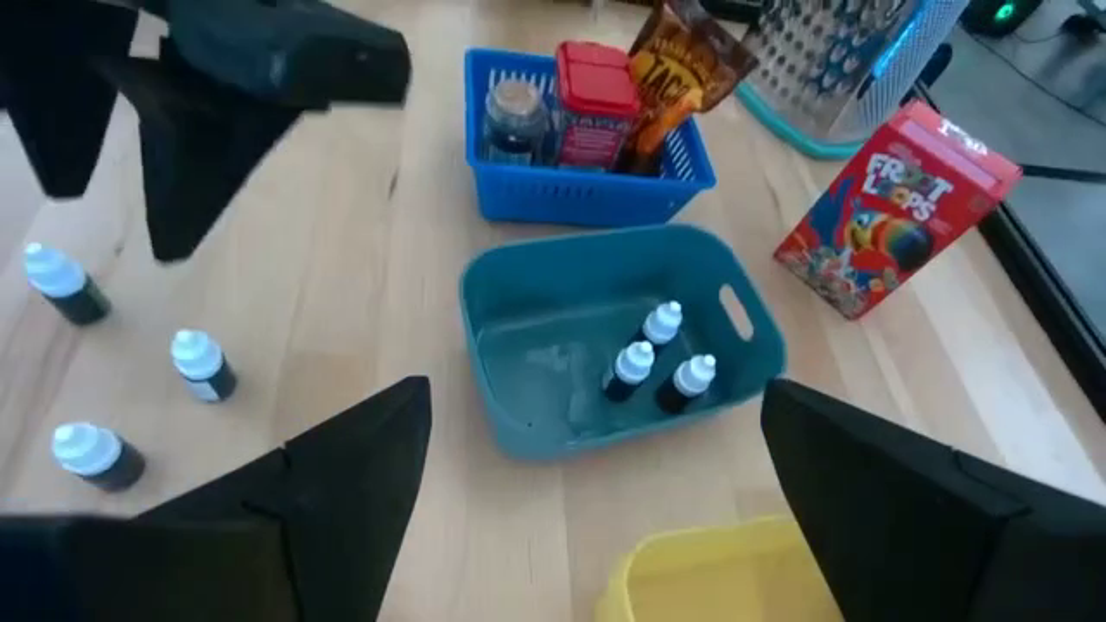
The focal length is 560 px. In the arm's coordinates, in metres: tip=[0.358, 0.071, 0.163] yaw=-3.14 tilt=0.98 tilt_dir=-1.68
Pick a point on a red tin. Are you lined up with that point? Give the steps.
Red tin: pixel (600, 97)
Going straight down, the gripper lands at: (503, 572)
Offset right in the picture ≈ 0.032 m
Offset up in the picture ≈ 0.234 m
Picture right, in the arm's axes = (cos(yaw), sin(yaw)) = (cos(-3.14), sin(-3.14)) = (-1.000, -0.002)
Picture up, in the arm's axes = (-sin(yaw), cos(yaw)) = (0.002, -1.000)
Move = offset right × picture right + offset up × picture up = 0.032 × (-1.000, -0.002) + 0.234 × (0.002, -1.000) = (-0.032, -0.234) m
Target = tip + move = (0.358, 0.071) + (-0.032, -0.234) = (0.326, -0.163) m
Distance to move = √((-0.032)² + (-0.234)²) = 0.236 m
Lined up (within 0.02 m)? 0.236 ≥ 0.02, so no
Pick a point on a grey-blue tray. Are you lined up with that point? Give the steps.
Grey-blue tray: pixel (588, 370)
Going straight down, the gripper lands at: (503, 572)
Offset right in the picture ≈ 0.042 m
Offset up in the picture ≈ 0.107 m
Picture right, in the arm's axes = (cos(yaw), sin(yaw)) = (cos(-3.14), sin(-3.14)) = (-1.000, -0.002)
Picture up, in the arm's axes = (-sin(yaw), cos(yaw)) = (0.002, -1.000)
Move = offset right × picture right + offset up × picture up = 0.042 × (-1.000, -0.002) + 0.107 × (0.002, -1.000) = (-0.042, -0.107) m
Target = tip + move = (0.358, 0.071) + (-0.042, -0.107) = (0.316, -0.036) m
Distance to move = √((-0.042)² + (-0.107)²) = 0.115 m
Lined up (within 0.02 m)? 0.115 ≥ 0.02, so no
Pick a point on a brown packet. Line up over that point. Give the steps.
Brown packet: pixel (678, 71)
Going straight down, the gripper lands at: (503, 572)
Offset right in the picture ≈ 0.083 m
Offset up in the picture ≈ 0.273 m
Picture right, in the arm's axes = (cos(yaw), sin(yaw)) = (cos(-3.14), sin(-3.14)) = (-1.000, -0.002)
Picture up, in the arm's axes = (-sin(yaw), cos(yaw)) = (0.002, -1.000)
Move = offset right × picture right + offset up × picture up = 0.083 × (-1.000, -0.002) + 0.273 × (0.002, -1.000) = (-0.082, -0.273) m
Target = tip + move = (0.358, 0.071) + (-0.082, -0.273) = (0.276, -0.202) m
Distance to move = √((-0.082)² + (-0.273)²) = 0.285 m
Already lined up (within 0.02 m)? 0.285 ≥ 0.02, so no
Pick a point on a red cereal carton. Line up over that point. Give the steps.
Red cereal carton: pixel (897, 208)
Going straight down, the gripper lands at: (503, 572)
Offset right in the picture ≈ 0.210 m
Offset up in the picture ≈ 0.188 m
Picture right, in the arm's axes = (cos(yaw), sin(yaw)) = (cos(-3.14), sin(-3.14)) = (-1.000, -0.002)
Picture up, in the arm's axes = (-sin(yaw), cos(yaw)) = (0.002, -1.000)
Move = offset right × picture right + offset up × picture up = 0.210 × (-1.000, -0.002) + 0.188 × (0.002, -1.000) = (-0.210, -0.188) m
Target = tip + move = (0.358, 0.071) + (-0.210, -0.188) = (0.148, -0.117) m
Distance to move = √((-0.210)² + (-0.188)²) = 0.282 m
Already lined up (within 0.02 m)? 0.282 ≥ 0.02, so no
